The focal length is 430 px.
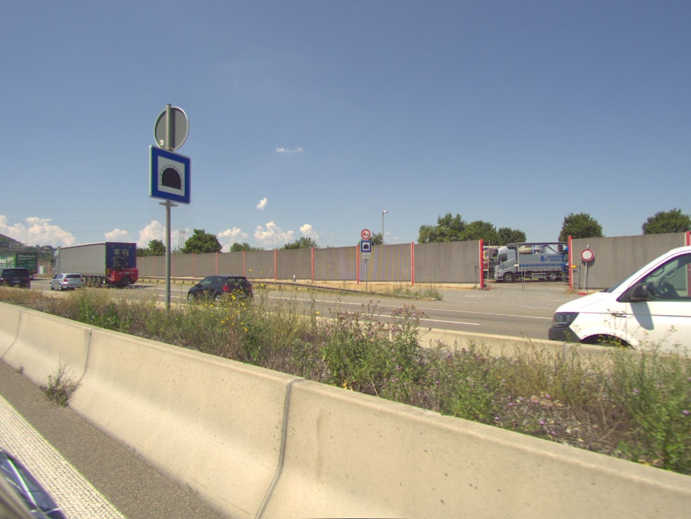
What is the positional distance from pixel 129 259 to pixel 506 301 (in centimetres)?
3191

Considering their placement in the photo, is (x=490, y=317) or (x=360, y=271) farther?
(x=360, y=271)

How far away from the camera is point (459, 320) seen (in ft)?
46.8

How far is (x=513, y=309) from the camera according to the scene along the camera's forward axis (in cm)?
1926

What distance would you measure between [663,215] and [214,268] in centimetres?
6573

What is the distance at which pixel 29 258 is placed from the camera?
63.7 meters

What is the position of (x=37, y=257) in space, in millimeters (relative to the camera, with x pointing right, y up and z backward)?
(-44624, 356, -64019)

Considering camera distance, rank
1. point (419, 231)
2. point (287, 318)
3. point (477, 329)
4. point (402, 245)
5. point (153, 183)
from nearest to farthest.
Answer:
point (153, 183) → point (477, 329) → point (287, 318) → point (402, 245) → point (419, 231)

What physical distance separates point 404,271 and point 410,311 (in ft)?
57.6

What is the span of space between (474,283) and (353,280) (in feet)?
38.9

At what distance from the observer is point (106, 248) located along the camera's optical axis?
124 ft

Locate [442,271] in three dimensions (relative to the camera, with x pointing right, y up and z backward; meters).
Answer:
(7.52, -0.91, -32.94)

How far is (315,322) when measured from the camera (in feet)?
44.3

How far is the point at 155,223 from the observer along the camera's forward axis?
7.20 meters

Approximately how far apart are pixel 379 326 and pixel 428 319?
2828 millimetres

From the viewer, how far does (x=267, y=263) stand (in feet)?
158

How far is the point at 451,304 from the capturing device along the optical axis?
71.6 ft

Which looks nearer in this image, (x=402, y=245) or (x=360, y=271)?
(x=402, y=245)

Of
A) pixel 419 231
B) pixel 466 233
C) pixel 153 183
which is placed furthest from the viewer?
pixel 419 231

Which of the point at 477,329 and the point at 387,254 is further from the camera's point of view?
the point at 387,254

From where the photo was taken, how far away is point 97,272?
39392mm

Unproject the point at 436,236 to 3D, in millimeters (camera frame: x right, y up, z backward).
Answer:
(10171, 2470, -47614)

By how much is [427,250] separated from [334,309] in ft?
55.4
